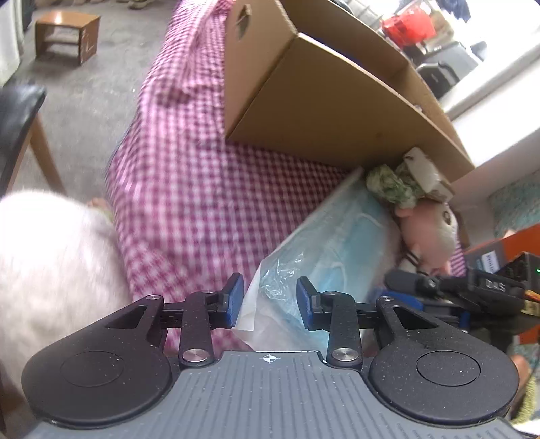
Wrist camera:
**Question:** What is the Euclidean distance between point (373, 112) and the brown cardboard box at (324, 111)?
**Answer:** I'd say 4.6 centimeters.

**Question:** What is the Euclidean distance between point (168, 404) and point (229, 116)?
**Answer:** I'd say 20.5 centimeters.

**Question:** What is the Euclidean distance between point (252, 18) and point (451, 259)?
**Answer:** I'd say 46.0 centimeters.

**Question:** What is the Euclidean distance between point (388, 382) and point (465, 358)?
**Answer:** I'd say 2.5 centimeters.

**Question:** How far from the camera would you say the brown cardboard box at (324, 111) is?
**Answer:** About 18.6 centimeters from the camera.

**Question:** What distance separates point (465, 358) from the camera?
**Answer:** 4.6 centimeters.

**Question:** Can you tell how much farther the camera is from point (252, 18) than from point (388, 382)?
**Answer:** Depth difference is 13.4 centimeters.

